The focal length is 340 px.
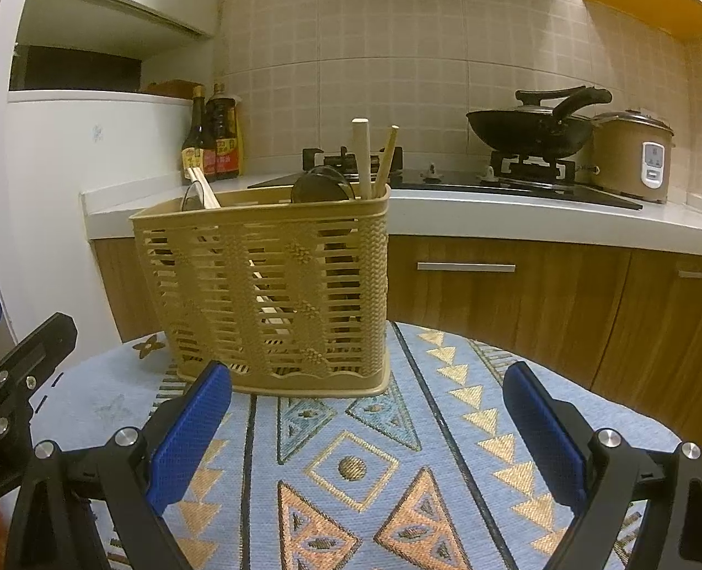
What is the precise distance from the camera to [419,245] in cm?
46.1

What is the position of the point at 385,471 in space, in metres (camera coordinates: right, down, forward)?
(0.020, 0.116, 0.188)

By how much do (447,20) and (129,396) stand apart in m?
1.16

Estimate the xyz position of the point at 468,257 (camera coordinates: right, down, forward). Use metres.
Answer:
(0.166, -0.039, 0.461)

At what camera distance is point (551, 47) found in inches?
29.16

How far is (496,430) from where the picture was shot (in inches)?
8.13

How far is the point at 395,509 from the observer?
162 mm

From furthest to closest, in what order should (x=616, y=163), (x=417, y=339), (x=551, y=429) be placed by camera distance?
(x=616, y=163)
(x=417, y=339)
(x=551, y=429)

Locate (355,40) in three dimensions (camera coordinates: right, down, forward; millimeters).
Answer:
(3, -744, 841)

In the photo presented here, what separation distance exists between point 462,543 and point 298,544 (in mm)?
87

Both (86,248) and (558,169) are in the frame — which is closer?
(86,248)

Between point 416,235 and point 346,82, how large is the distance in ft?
2.33

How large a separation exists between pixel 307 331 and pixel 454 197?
0.31m

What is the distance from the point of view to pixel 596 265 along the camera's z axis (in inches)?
17.38

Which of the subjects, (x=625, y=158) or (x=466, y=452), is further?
(x=625, y=158)

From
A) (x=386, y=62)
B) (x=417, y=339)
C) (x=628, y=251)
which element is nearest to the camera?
(x=417, y=339)

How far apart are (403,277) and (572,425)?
0.42 m

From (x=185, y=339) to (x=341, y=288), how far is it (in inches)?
5.60

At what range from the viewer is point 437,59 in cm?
83.3

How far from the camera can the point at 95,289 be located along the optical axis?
0.57 m

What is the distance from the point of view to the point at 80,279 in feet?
1.71

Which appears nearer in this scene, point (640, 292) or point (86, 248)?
point (640, 292)

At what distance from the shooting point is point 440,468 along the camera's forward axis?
0.608ft
